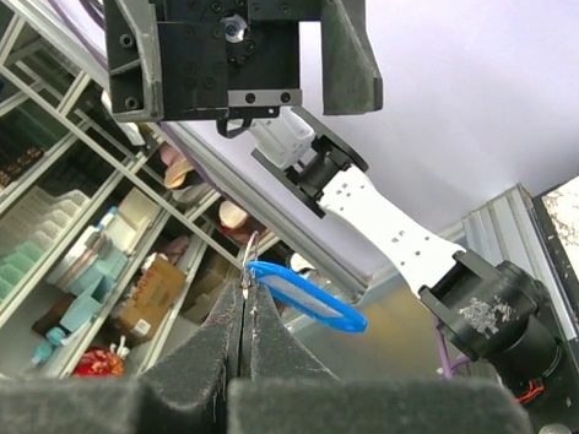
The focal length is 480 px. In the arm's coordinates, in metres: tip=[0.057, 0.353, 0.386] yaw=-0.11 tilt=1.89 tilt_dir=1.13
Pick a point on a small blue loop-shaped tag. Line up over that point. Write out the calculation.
Small blue loop-shaped tag: pixel (287, 286)
Spot straight below the gripper: below the image
Gap right in the image ≈ 0.008 m
Gap up in the image ≈ 0.009 m
Image right, in the arm's axes = (cos(yaw), sin(yaw)) = (cos(-0.11), sin(-0.11)) = (0.994, -0.110)
Image up, in the arm's axes = (-sin(yaw), cos(yaw)) = (0.110, 0.994)
Move = gap right × image right + gap up × image up = 0.008 × (0.994, -0.110) + 0.009 × (0.110, 0.994) = (0.009, 0.008) m
New position = tip + move = (0.057, 0.353) + (0.009, 0.008) = (0.066, 0.361) m
Length of the move = √(0.009² + 0.008²) = 0.012 m
Lined up before the move (within 0.02 m)? 0.012 < 0.02, so yes
